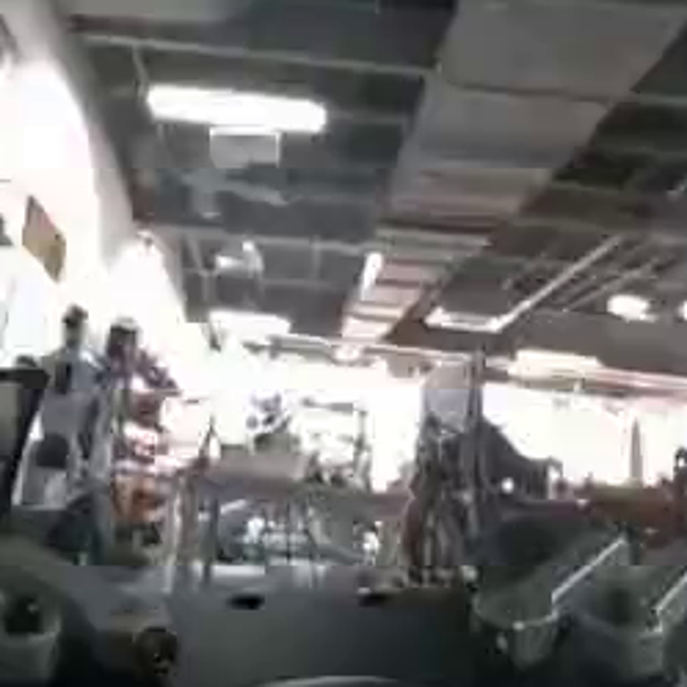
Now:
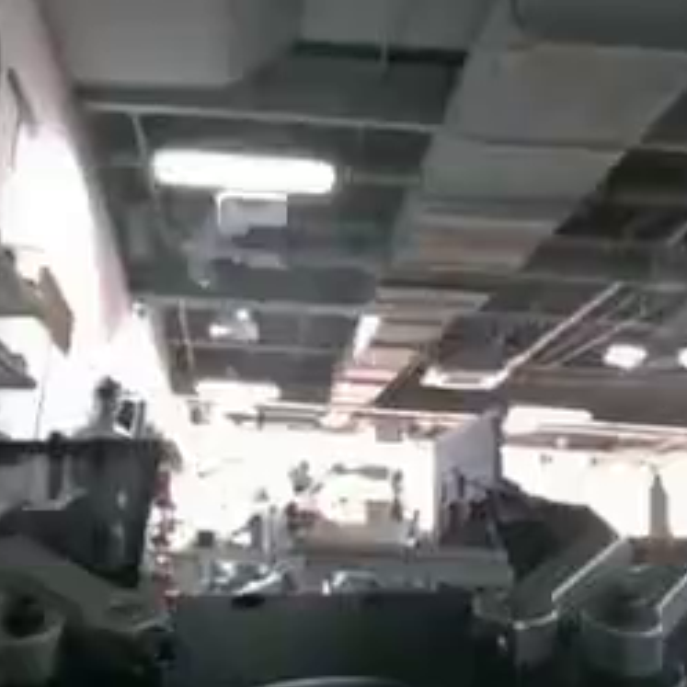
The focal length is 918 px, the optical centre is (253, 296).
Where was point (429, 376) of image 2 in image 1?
[435, 316]
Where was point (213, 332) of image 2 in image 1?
[220, 263]
